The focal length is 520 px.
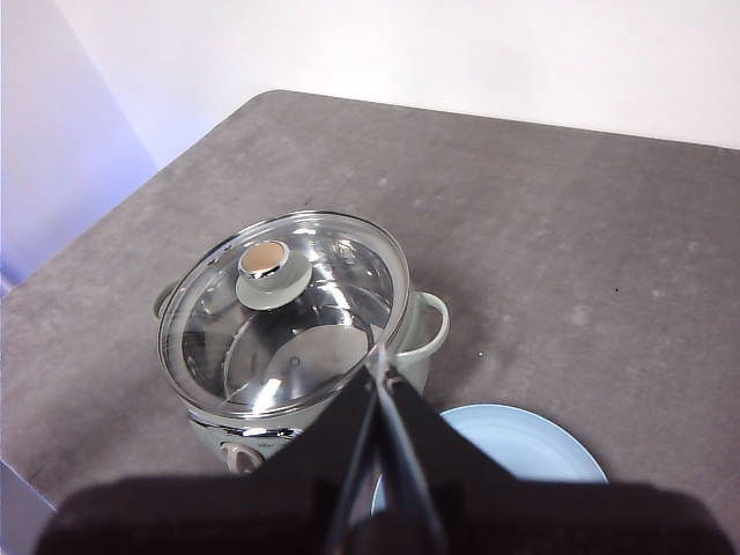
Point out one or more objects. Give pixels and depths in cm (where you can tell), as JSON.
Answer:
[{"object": "plate", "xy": [544, 457], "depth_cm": 46.5}, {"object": "steamer", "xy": [430, 324]}]

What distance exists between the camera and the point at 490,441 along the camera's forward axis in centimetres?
48.5

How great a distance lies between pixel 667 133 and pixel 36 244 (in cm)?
154.5

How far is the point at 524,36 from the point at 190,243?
0.575 metres

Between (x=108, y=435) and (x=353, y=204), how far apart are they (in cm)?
43.5

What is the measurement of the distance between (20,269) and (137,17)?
2.524 ft

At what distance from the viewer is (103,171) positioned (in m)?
1.540

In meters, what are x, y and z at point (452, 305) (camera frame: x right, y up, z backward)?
(0.086, -0.035, -0.610)

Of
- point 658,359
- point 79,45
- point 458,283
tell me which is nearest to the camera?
point 658,359

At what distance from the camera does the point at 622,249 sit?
24.07 inches

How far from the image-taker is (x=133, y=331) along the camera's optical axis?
27.28 inches

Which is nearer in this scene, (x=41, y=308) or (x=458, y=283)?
(x=458, y=283)

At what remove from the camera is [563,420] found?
49.2 centimetres

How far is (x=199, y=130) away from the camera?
4.525 feet

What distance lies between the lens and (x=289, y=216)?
540 mm

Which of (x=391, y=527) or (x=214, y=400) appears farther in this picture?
(x=214, y=400)

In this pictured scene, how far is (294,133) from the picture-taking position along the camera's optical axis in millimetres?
955

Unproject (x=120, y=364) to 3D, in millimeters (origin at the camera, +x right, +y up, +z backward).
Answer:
(-324, -112, -657)
